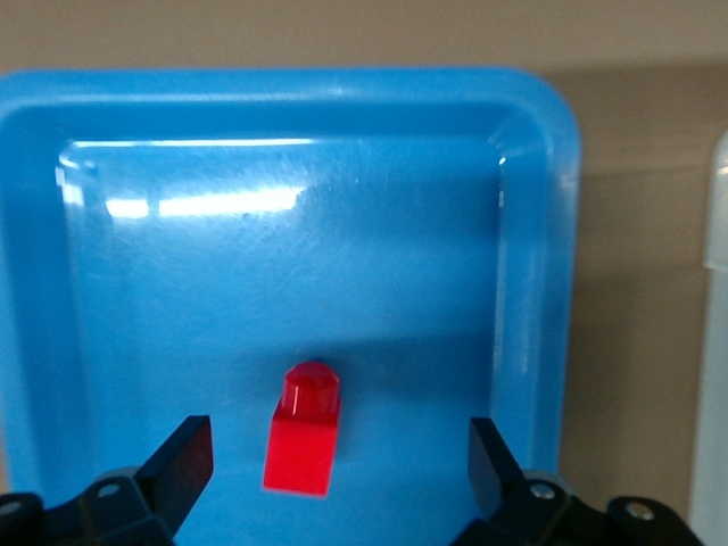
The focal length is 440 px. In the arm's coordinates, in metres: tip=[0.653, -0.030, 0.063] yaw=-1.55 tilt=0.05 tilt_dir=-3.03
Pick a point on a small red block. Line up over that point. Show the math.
Small red block: at (304, 425)
Spot straight below the gripper: (347, 381)
Error right in the image ≈ -0.018 m
Error up in the image ≈ -0.009 m
Image right, in the arm's axes = (cos(yaw), sin(yaw)) = (cos(-1.55), sin(-1.55)) = (0.021, -1.000)
Image up, in the arm's axes = (-sin(yaw), cos(yaw)) = (1.000, 0.021)
Move = error right · image right + error up · image up = -0.018 · (0.021, -1.000) + (-0.009) · (1.000, 0.021) = (-0.009, 0.018) m
Target = tip + move = (0.653, -0.030) + (-0.009, 0.018) = (0.644, -0.012) m
Distance to move = √((-0.009)² + 0.018²) = 0.02012 m
Lined up before the move (within 0.02 m)? 0.02012 ≥ 0.02, so no
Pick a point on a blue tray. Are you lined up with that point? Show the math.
Blue tray: at (213, 230)
Spot straight below the gripper: (347, 381)
Error right in the image ≈ -0.063 m
Error up in the image ≈ 0.079 m
Image right, in the arm's axes = (cos(yaw), sin(yaw)) = (cos(-1.55), sin(-1.55)) = (0.021, -1.000)
Image up, in the arm's axes = (-sin(yaw), cos(yaw)) = (1.000, 0.021)
Move = error right · image right + error up · image up = -0.063 · (0.021, -1.000) + 0.079 · (1.000, 0.021) = (0.078, 0.065) m
Target = tip + move = (0.653, -0.030) + (0.078, 0.065) = (0.731, 0.035) m
Distance to move = √(0.078² + 0.065²) = 0.102 m
Lined up (within 0.02 m)? 0.102 ≥ 0.02, so no
